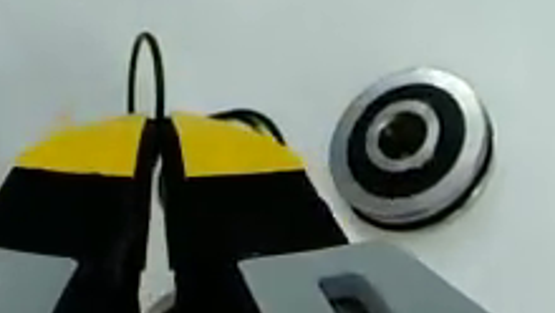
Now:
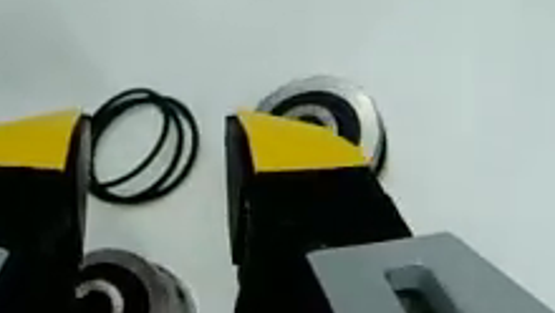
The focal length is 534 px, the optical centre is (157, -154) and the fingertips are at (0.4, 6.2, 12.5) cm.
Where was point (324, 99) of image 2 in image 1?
[423, 93]
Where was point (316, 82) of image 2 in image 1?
[413, 74]
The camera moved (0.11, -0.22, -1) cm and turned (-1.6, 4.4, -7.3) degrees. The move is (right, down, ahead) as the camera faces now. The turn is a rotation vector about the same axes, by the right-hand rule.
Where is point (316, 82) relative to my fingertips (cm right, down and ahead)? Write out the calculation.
Match in image 1: (413, 74)
Lens distortion: significant, but it mostly cancels in the depth
With the camera's turn undone = (413, 74) rotated by (1.6, -4.4, 7.3) degrees = (333, 77)
Shift in x = 333 − 316 = 17 px
Pixels from centre = 333 − 157 = 176 px
Depth = (focal length × move right − pixels from centre × move ahead) / shift = (534 × 0.11 − 176 × (-1)) / 17 = (58.74 − (-176)) / 17 = 234.74 / 17 = 13.8 cm
Right of the camera ≈ 4.6 cm
Down from the camera ≈ 6.8 cm
Offset = (right, down, depth) − fingertips = (4.6, 6.8, 13.8) − (0.4, 6.2, 12.5) = (4.2, 0.6, 1.3) cm
If I closed now, would that point be between the fingertips? maybe
